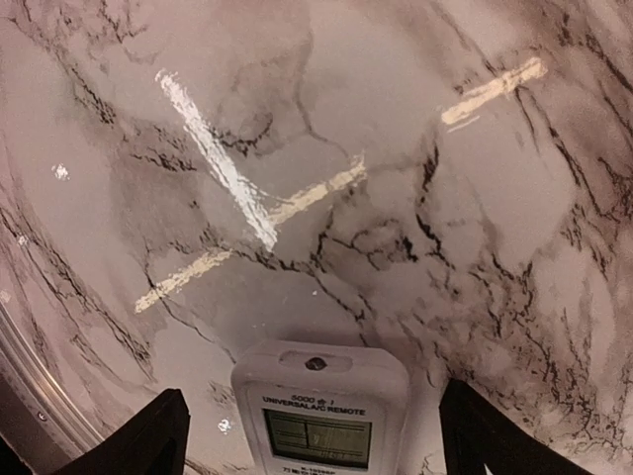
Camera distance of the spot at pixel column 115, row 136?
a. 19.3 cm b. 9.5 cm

b.

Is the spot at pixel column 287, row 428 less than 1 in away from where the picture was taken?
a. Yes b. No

b.

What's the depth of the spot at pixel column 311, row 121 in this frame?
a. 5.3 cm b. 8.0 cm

b.

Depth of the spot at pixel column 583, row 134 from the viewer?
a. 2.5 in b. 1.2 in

a.

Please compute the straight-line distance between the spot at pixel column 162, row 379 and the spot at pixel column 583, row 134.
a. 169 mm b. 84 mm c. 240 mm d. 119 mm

a.

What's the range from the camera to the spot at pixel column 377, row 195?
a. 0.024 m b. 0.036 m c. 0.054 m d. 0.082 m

d.

